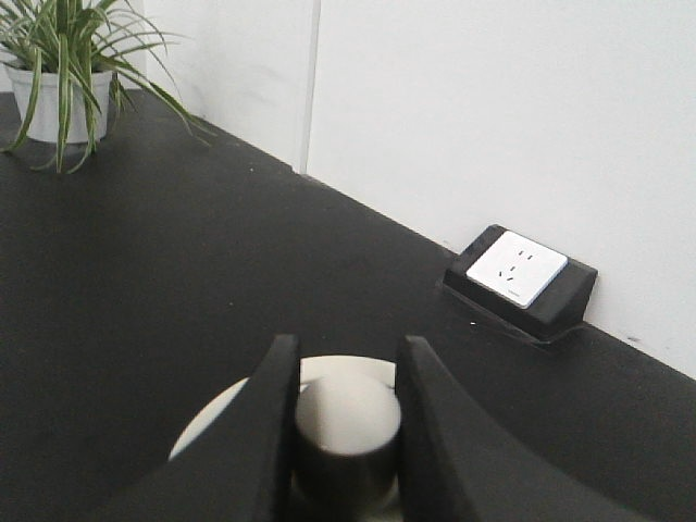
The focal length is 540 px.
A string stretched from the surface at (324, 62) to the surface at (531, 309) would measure 542 millimeters.
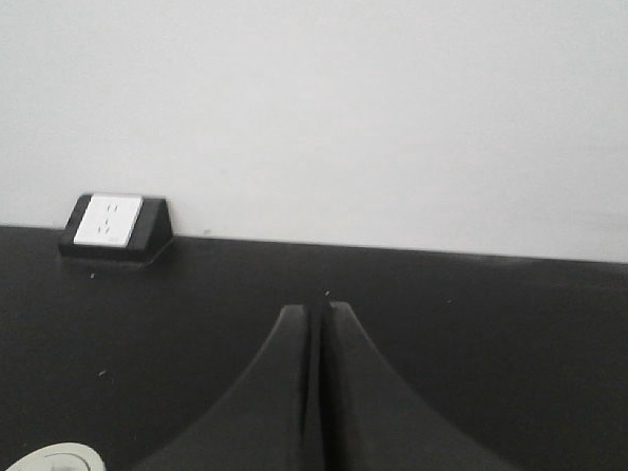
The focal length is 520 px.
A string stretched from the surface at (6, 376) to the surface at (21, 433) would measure 96 millimeters.
